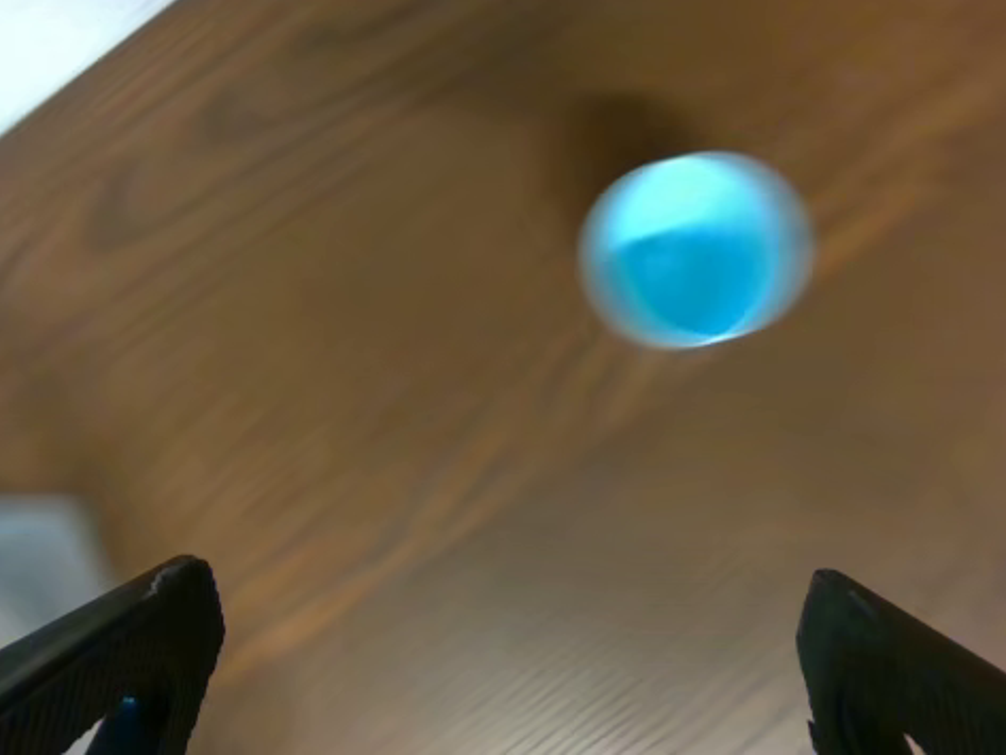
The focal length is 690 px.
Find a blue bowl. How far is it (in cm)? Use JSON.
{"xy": [698, 243], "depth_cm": 34.6}
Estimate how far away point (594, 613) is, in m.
0.35
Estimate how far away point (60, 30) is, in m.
0.37
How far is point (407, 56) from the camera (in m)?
0.38
